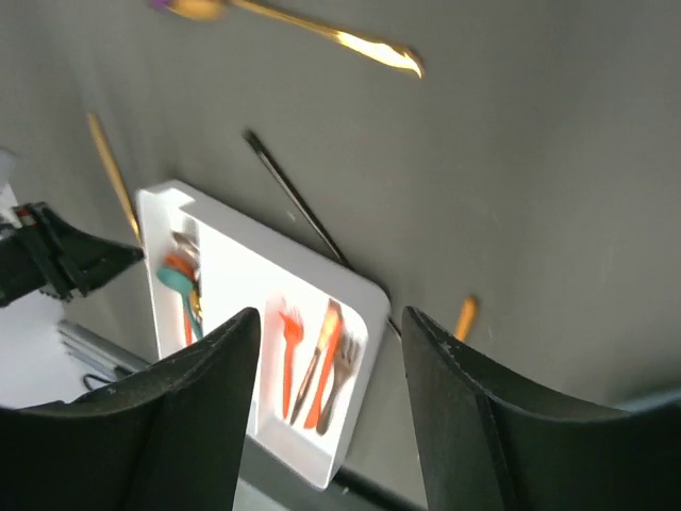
> how far left-right is the shiny gold utensil seen at (396, 55) relative to the hand
Right by 38 millimeters.
> Find the left/right offset of the white tray seen at (253, 266) relative to the tips of the gripper.
Left by 78 millimeters.
> At what distance from the camera does the white tray seen at (253, 266) appear?
398 millimeters.
